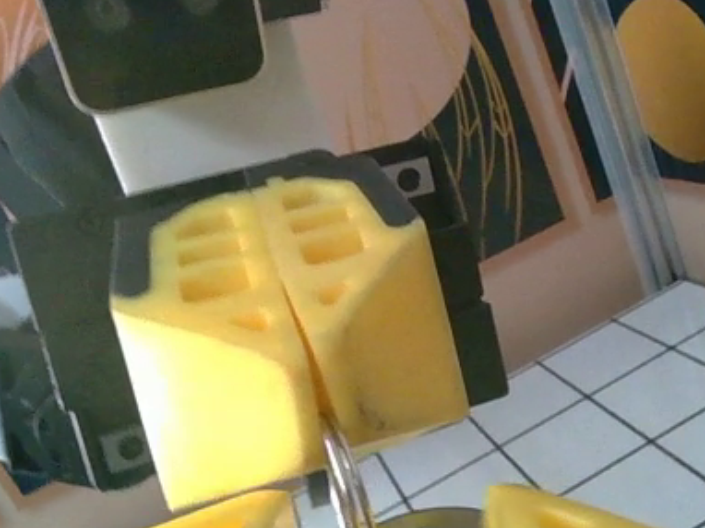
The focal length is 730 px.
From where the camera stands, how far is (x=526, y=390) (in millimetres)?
753

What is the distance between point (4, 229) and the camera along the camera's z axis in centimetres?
69.7

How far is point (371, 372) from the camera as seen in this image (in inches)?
3.84

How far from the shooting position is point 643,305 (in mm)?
808

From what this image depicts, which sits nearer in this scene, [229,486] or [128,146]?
[229,486]

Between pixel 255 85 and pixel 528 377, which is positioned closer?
pixel 255 85

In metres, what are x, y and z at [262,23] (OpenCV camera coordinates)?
(-0.020, -0.053, 0.161)

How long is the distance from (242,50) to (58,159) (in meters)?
0.092

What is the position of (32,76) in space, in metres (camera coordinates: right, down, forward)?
(-0.095, -0.056, 0.218)

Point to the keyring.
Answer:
(346, 493)

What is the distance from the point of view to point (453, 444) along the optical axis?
72.2cm

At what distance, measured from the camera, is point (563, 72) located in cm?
80.1

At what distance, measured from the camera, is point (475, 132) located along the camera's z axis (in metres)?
0.794

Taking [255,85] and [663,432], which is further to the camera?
[663,432]

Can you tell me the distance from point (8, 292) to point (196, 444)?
0.228 metres

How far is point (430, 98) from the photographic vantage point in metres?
0.775

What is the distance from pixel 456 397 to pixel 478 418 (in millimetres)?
657
